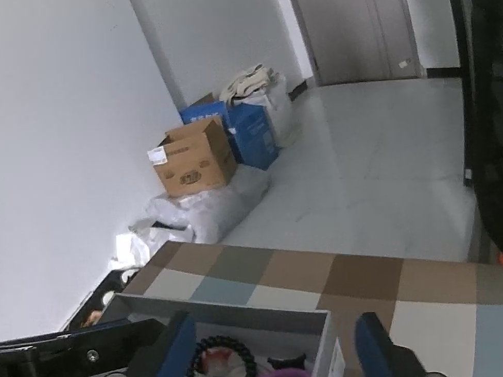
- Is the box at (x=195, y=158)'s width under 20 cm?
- no
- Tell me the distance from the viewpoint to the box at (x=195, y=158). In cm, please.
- 109 cm
